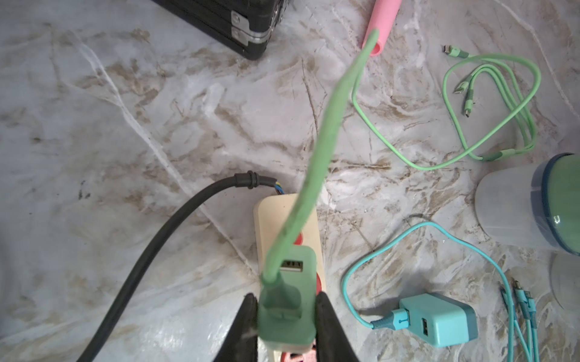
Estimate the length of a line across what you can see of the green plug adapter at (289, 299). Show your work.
Actual size: about 2.2 cm
Endpoints: (259, 299), (315, 299)
Size in pixels = 315 - 259 = 56 px
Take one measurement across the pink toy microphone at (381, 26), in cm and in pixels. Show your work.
Actual size: about 2.3 cm
Endpoints: (369, 22), (390, 29)
Size in pixels = sqrt((390 - 369)^2 + (29 - 22)^2) = 22 px
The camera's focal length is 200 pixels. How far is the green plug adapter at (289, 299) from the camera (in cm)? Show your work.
Depth = focal length * actual size / size in pixels = 200 * 2.2 / 56 = 7.9 cm
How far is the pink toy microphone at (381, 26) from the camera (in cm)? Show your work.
Depth = focal length * actual size / size in pixels = 200 * 2.3 / 22 = 20.9 cm
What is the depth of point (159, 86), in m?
0.165
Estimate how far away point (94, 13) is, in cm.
15.9
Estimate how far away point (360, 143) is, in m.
0.211
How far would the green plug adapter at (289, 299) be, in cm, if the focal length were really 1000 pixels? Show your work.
Depth = focal length * actual size / size in pixels = 1000 * 2.2 / 56 = 39.3 cm
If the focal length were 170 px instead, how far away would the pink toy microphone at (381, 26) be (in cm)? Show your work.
Depth = focal length * actual size / size in pixels = 170 * 2.3 / 22 = 17.8 cm
